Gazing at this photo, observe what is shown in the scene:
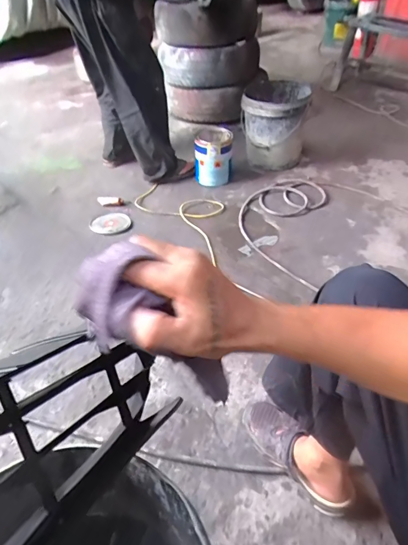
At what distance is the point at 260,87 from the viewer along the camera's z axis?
5.934ft

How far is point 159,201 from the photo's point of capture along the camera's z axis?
162.9 cm

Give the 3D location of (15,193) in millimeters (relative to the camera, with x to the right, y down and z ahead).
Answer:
(-833, -348, 1707)

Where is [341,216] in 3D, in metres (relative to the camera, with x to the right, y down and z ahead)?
(0.526, -0.215, 1.476)

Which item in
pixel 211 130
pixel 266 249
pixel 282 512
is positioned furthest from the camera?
pixel 211 130

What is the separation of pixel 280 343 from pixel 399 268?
1.099 metres

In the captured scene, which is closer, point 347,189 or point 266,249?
point 266,249

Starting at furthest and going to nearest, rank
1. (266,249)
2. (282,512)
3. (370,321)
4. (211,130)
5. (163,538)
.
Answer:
(211,130), (266,249), (282,512), (163,538), (370,321)

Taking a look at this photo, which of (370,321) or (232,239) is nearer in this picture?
(370,321)

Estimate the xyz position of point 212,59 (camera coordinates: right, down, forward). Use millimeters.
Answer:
(43, -1074, 1950)

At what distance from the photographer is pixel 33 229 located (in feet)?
5.044

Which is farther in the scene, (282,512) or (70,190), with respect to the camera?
(70,190)

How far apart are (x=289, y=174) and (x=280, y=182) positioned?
7.5cm

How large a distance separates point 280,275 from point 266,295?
9.6 cm

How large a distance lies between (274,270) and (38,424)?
31.94 inches

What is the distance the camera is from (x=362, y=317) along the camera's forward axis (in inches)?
13.75

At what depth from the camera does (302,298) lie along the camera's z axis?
1.203 m

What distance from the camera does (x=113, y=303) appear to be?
0.304 meters

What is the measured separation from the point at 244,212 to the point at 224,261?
34.0 centimetres

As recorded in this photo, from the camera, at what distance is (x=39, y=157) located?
194.4 cm

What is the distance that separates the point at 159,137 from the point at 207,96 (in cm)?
62.3

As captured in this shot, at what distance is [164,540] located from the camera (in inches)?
21.96

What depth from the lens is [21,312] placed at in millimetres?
1129
